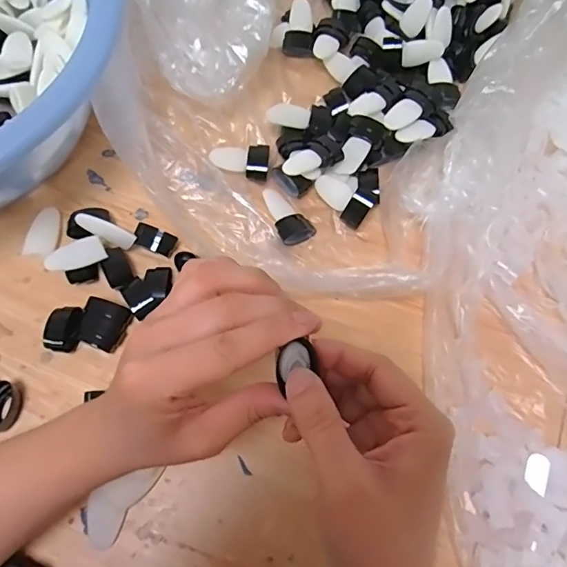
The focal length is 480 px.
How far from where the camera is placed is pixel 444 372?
13.74 inches

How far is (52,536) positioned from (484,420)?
30.4 cm

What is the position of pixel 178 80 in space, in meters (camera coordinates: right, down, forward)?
(-0.088, -0.169, 0.397)

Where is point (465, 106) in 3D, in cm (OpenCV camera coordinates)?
(14.2, -13.8, 37.1)

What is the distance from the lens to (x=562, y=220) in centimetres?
39.6

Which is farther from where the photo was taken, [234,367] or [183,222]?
[183,222]

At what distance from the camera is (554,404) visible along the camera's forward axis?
0.351 meters

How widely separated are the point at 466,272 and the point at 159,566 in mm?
289

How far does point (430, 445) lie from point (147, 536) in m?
0.210

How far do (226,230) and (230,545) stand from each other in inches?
8.95

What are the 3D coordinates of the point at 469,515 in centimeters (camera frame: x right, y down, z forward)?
(12.3, 15.4, 31.6)

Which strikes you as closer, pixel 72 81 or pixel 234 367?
pixel 234 367

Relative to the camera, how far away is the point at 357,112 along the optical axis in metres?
0.408

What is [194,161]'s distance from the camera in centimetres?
39.8

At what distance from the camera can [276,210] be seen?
0.395 m

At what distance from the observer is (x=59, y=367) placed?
1.154ft

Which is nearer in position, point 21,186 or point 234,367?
point 234,367

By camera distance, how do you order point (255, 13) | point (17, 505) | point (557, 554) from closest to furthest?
point (17, 505) → point (557, 554) → point (255, 13)

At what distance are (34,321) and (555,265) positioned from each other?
1.351 feet

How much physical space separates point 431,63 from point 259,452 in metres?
0.376

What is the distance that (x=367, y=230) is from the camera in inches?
15.86

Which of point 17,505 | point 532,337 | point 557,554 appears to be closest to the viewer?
point 17,505

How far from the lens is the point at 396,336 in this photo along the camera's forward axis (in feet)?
1.226
